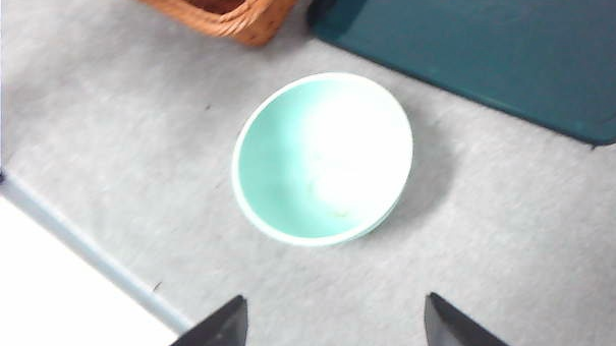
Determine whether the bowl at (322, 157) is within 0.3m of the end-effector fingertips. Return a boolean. true
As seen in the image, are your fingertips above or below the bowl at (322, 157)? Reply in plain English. In the image, the fingertips are below the bowl at (322, 157).
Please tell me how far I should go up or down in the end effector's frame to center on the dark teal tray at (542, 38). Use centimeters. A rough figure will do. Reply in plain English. The up/down offset of the dark teal tray at (542, 38) from the tool axis, in the gripper's own frame, is 6cm up.
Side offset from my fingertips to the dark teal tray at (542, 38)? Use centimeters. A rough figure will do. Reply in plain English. Compared with the fingertips, the dark teal tray at (542, 38) sits off to the side by 15cm to the right.
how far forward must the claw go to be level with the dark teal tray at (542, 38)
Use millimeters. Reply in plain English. The remaining forward travel before the fingers are even with the dark teal tray at (542, 38) is 255mm.
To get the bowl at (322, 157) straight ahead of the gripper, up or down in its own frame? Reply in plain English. To aim directly at the bowl at (322, 157), the end effector must shift, in its own frame, down.
